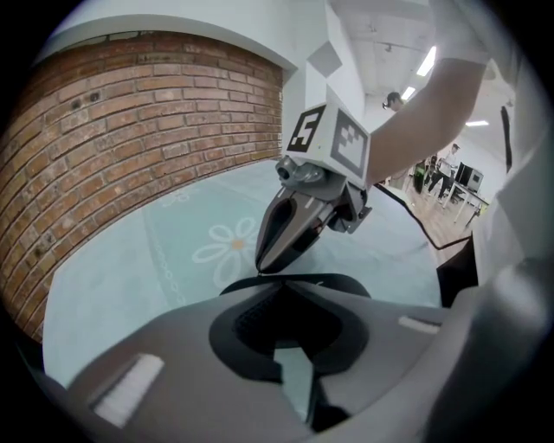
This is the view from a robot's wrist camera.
What is the distance between point column 363, row 178 and point column 239, row 148, measured point to point (centimetres)? Format: JSON

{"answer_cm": 74.4}

So how much further back is point column 184, row 173 than point column 363, row 178, then (centimetres)? Format: JSON

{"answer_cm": 38.0}

Find the depth of point column 303, row 192. Give it in centimetres. Format: JSON

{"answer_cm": 13.8}

distance from point column 314, row 208 to point column 303, row 192 (centimetres)? Format: JSON

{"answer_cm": 2.6}

What's the range from the camera to point column 239, row 148 (centimetres)? Format: JSON

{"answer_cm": 68.0}

closer one? point column 325, row 269 / point column 240, row 175
Format: JSON

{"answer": "point column 325, row 269"}

Next, the distance between point column 325, row 269 and point column 184, row 173. Give it in centimetres. Format: JSON

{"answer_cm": 64.3}

